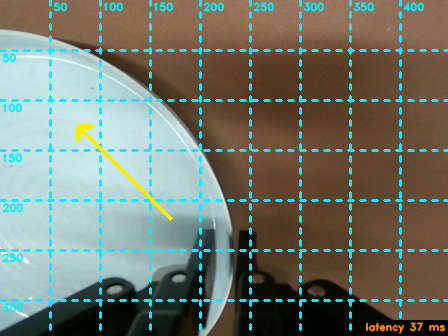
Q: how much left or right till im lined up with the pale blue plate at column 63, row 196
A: left: 8.3 centimeters
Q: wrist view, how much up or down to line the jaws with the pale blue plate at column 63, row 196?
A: up: 2.1 centimeters
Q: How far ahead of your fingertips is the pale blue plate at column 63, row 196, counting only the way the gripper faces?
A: ~1.9 centimeters
